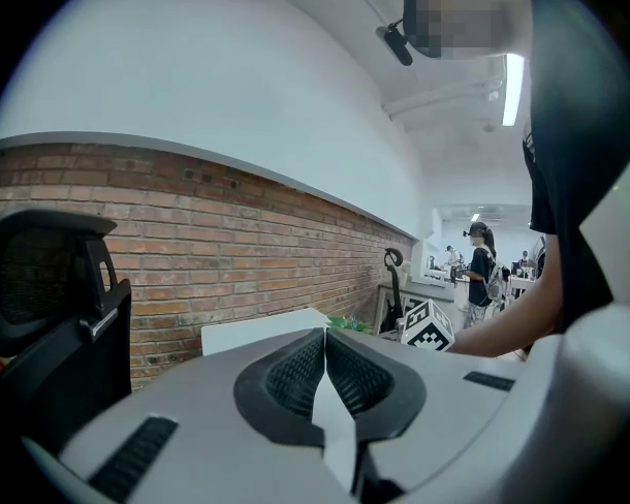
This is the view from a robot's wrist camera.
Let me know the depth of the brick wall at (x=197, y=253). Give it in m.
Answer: 0.557 m
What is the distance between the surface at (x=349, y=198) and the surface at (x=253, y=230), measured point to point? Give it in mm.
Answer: 619 mm
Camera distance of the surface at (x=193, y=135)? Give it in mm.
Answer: 383 mm
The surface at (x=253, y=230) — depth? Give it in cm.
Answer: 71.4 cm
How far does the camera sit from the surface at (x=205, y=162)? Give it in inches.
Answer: 20.8 in
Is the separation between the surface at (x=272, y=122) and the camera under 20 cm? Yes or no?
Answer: no
